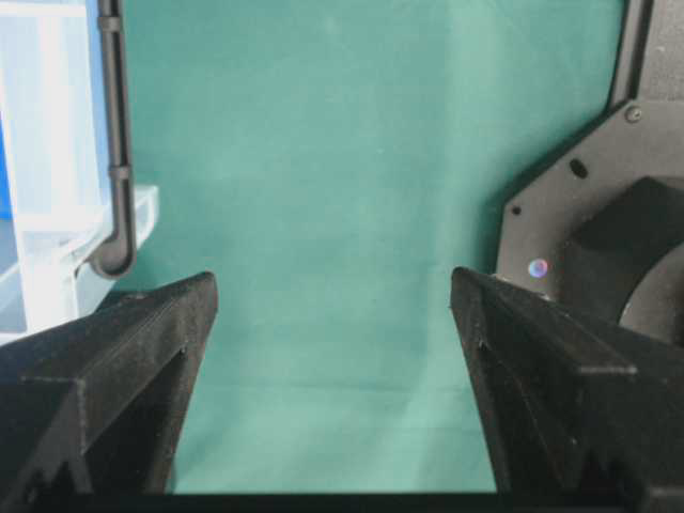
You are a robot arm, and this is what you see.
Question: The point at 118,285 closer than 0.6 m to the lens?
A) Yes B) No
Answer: A

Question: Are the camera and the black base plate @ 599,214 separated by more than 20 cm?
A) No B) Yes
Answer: B

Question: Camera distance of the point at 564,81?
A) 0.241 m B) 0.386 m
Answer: B

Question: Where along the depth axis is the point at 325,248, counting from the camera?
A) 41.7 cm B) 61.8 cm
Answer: A

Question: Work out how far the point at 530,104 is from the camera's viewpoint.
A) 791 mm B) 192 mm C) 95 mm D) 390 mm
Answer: D

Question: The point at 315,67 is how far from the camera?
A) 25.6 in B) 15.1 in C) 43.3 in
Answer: B

